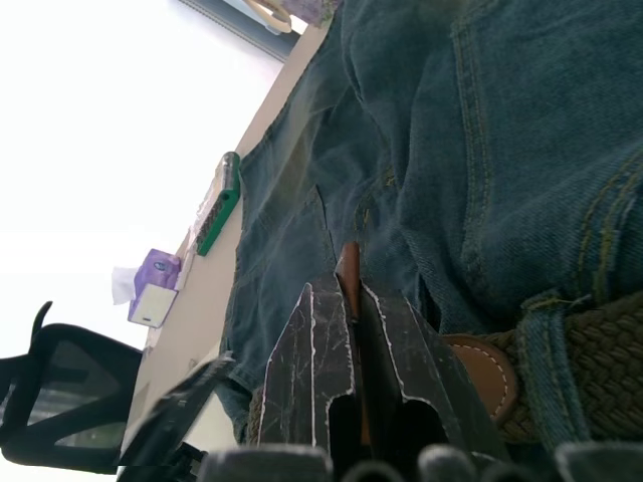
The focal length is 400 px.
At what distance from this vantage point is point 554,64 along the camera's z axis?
0.161 meters

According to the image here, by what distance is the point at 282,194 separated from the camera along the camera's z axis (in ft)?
1.241

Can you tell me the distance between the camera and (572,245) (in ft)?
0.391

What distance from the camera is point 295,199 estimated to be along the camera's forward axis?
0.346m

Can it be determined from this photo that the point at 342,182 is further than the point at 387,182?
Yes

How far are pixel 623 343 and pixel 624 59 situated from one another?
10.6cm

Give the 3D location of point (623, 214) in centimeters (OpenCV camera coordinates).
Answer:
(8.3, -0.8, 10.9)

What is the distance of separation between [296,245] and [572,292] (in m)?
0.218

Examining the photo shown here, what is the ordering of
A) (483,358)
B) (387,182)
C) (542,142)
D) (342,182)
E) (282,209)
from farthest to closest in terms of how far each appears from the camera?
(282,209), (342,182), (387,182), (542,142), (483,358)

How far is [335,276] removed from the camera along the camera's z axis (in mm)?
88

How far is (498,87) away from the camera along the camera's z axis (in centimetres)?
18.0

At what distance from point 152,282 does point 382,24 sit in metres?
0.600

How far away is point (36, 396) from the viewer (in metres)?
0.903

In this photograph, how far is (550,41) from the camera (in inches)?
6.52

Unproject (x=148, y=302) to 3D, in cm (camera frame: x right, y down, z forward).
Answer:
(-31.8, 10.9, 71.1)

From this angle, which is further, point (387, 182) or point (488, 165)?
point (387, 182)

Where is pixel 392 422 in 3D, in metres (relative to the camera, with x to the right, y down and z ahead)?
(0.010, 0.027, 0.060)

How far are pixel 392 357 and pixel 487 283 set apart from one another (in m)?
0.094

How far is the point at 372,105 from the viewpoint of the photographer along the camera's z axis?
0.820 feet

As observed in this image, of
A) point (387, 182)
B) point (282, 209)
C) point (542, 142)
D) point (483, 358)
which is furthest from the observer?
point (282, 209)

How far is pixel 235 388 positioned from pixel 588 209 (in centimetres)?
27.1

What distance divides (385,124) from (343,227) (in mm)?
70

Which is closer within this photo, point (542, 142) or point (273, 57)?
point (542, 142)
